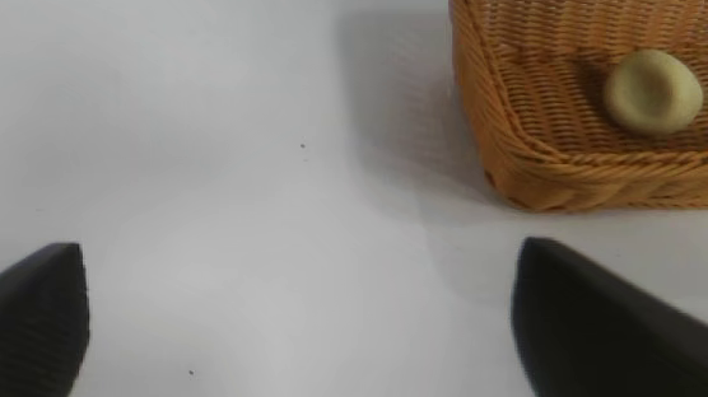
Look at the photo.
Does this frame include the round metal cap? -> no
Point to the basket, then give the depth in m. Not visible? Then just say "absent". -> [492, 104], 0.37 metres
